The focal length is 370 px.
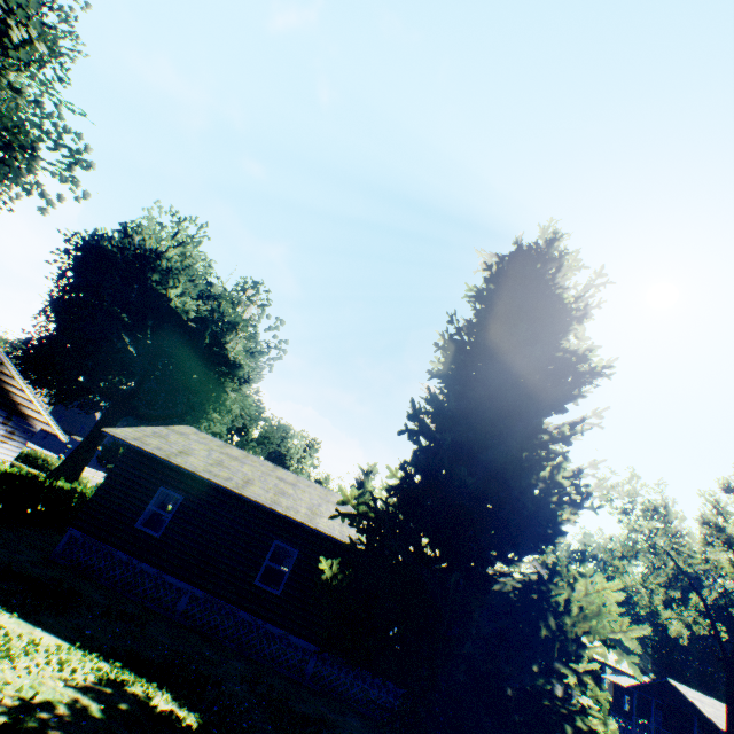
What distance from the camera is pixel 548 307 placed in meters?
13.8

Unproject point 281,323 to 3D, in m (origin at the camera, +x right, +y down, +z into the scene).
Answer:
(-8.56, -4.31, 36.75)

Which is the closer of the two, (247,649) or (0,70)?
(247,649)

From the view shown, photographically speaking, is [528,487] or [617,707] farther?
[617,707]

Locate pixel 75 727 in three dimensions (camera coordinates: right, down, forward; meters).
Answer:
(-4.87, 6.01, 6.12)

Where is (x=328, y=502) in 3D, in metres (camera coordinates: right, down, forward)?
(-1.82, 6.43, 17.38)

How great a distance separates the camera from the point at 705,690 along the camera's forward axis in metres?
63.8

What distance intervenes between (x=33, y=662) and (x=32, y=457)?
36660mm

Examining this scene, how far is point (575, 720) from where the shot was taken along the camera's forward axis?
846cm

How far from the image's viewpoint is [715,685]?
210 feet

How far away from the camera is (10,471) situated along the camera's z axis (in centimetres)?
1457

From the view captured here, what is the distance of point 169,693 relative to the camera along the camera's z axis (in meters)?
8.19

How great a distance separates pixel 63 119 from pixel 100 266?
8.21m

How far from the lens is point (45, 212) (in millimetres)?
18125

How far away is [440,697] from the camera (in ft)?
31.3

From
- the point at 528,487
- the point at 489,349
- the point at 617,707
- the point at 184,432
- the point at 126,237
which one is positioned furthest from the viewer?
the point at 617,707

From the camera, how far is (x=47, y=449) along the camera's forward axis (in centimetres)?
6531

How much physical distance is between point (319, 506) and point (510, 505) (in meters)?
8.62

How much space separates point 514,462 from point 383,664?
5.84m

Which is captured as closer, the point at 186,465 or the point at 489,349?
the point at 489,349

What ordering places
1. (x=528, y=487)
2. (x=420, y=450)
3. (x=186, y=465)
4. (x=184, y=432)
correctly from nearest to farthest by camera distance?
(x=528, y=487), (x=420, y=450), (x=186, y=465), (x=184, y=432)

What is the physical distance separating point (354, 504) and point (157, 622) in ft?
24.6

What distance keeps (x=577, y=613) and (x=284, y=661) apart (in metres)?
11.3
